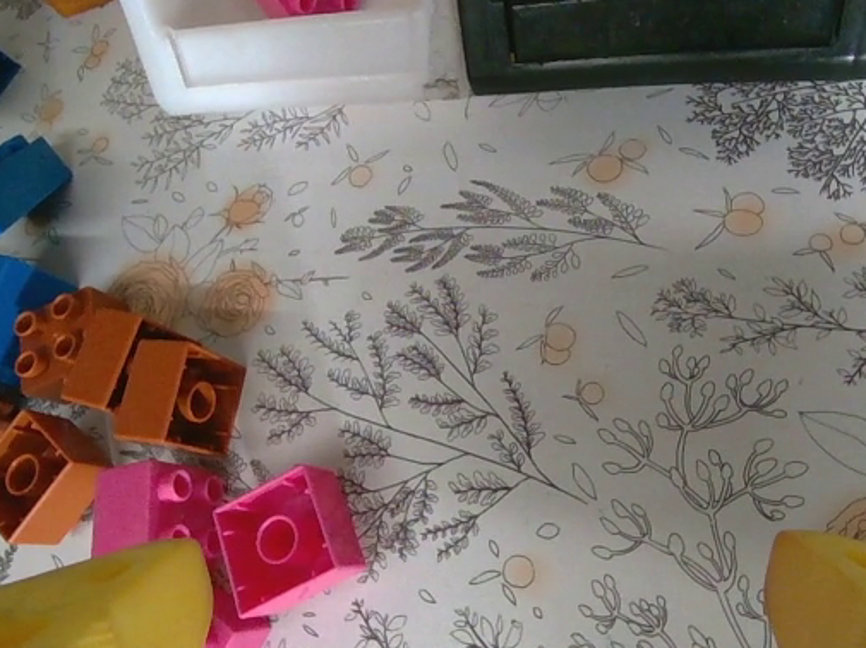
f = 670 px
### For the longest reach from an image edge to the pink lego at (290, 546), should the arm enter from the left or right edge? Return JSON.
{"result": "right"}

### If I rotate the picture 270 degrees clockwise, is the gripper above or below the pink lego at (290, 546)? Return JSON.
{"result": "above"}

